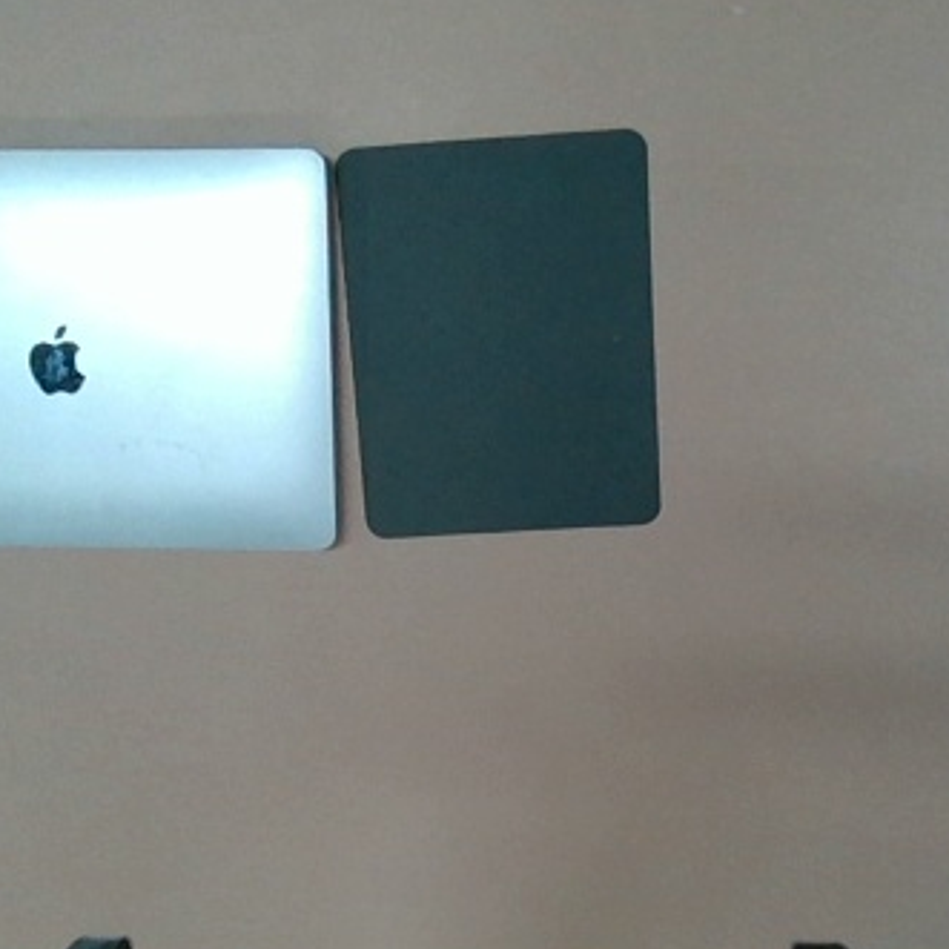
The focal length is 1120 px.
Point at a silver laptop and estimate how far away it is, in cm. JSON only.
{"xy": [47, 345], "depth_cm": 59.5}
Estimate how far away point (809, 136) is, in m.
0.57
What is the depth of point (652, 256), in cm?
58.6
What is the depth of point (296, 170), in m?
0.57
